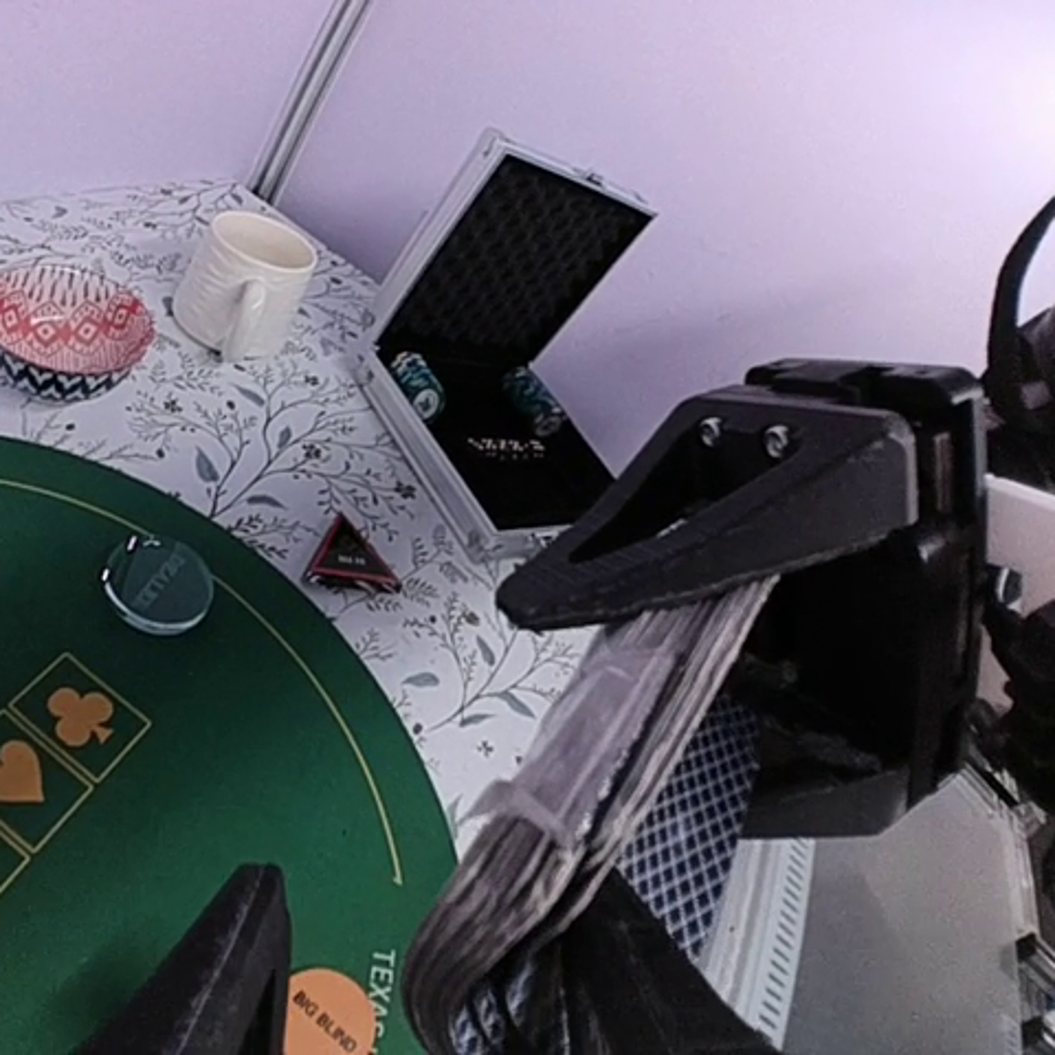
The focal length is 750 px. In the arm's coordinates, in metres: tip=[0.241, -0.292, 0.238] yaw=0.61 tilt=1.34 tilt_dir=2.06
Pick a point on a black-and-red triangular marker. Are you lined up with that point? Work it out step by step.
Black-and-red triangular marker: at (348, 561)
Going straight down, the gripper lands at: (424, 897)
Offset right in the picture ≈ 0.062 m, after correcting for the viewing angle (in raw pixels, the point is left of the landing spot)
Offset up in the picture ≈ 0.298 m
Picture right, in the arm's axes = (cos(yaw), sin(yaw)) = (cos(0.61), sin(0.61)) = (0.820, 0.573)
Picture up, in the arm's axes = (-sin(yaw), cos(yaw)) = (-0.573, 0.820)
Move = offset right * picture right + offset up * picture up = 0.062 * (0.820, 0.573) + 0.298 * (-0.573, 0.820) = (-0.120, 0.280) m
Target = tip + move = (0.241, -0.292) + (-0.120, 0.280) = (0.121, -0.012) m
Distance to move = sqrt((-0.120)^2 + 0.280^2) = 0.305 m
Lined up (within 0.02 m)? 0.305 >= 0.02, so no
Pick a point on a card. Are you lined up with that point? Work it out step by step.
Card: at (16, 779)
Going straight down, the gripper lands at: (424, 897)
Offset right in the picture ≈ -0.077 m
Offset up in the picture ≈ 0.099 m
Picture right, in the arm's axes = (cos(yaw), sin(yaw)) = (cos(0.61), sin(0.61)) = (0.820, 0.573)
Picture up, in the arm's axes = (-sin(yaw), cos(yaw)) = (-0.573, 0.820)
Move = offset right * picture right + offset up * picture up = -0.077 * (0.820, 0.573) + 0.099 * (-0.573, 0.820) = (-0.120, 0.037) m
Target = tip + move = (0.241, -0.292) + (-0.120, 0.037) = (0.121, -0.255) m
Distance to move = sqrt((-0.120)^2 + 0.037^2) = 0.126 m
Lined up (within 0.02 m)? 0.126 >= 0.02, so no
